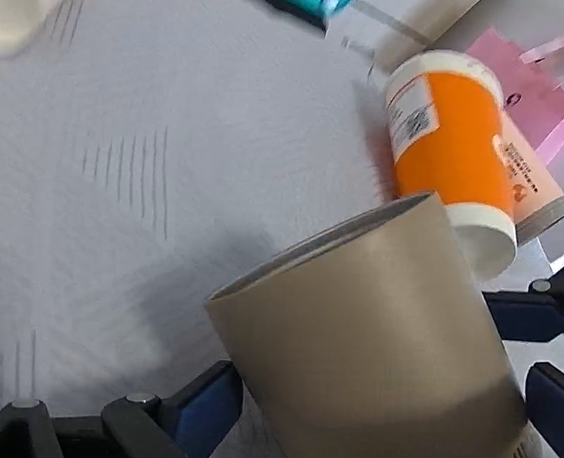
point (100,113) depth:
21.1 cm
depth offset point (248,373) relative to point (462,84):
-17.6 cm
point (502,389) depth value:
12.1 cm
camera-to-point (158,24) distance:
27.1 cm
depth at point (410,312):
11.6 cm
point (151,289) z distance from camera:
18.1 cm
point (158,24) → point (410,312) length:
22.5 cm
